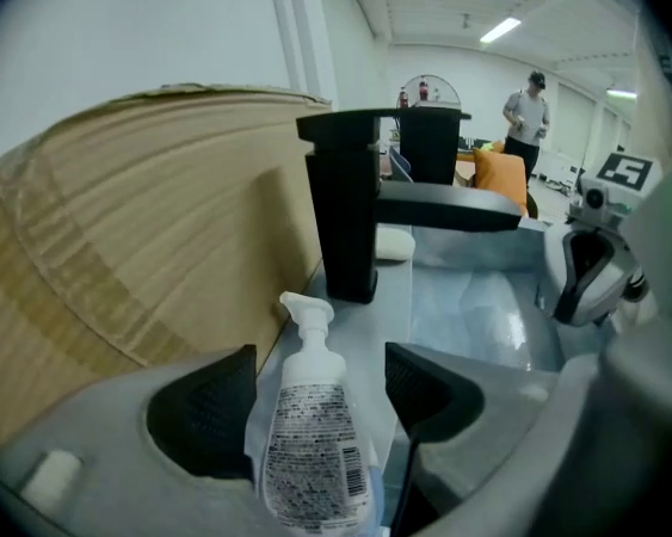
The spot at pixel (320,140) and the faucet at (347,207): which of them is farther from the lens? Answer: The faucet at (347,207)
The spot at pixel (259,288) and the spot at pixel (324,119): which of them is farther from the lens? Answer: The spot at pixel (259,288)
The spot at pixel (364,332) and the spot at pixel (248,189): which of them is farther from the lens? Answer: The spot at pixel (364,332)
